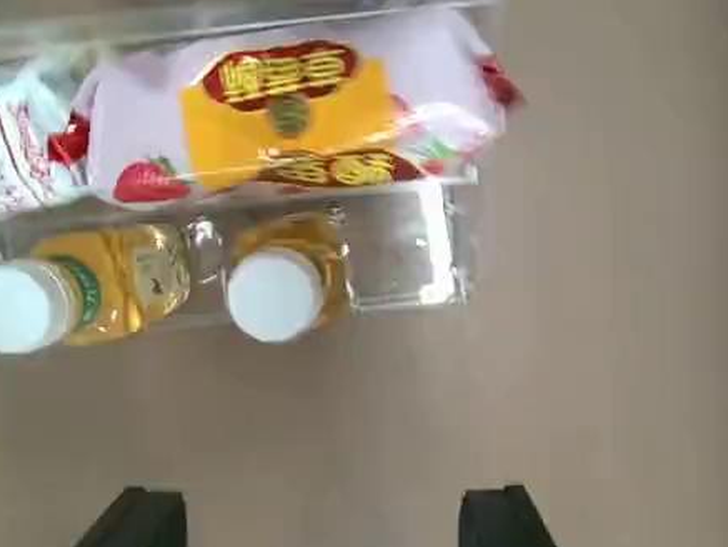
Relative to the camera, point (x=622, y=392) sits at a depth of 44.5cm.
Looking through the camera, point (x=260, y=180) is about 31.0cm away.
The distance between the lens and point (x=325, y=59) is 25.1cm.
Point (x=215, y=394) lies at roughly 44.8cm from the camera.
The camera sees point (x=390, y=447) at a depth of 45.1cm.
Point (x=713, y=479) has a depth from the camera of 45.2cm.
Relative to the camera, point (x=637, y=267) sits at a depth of 43.4cm.
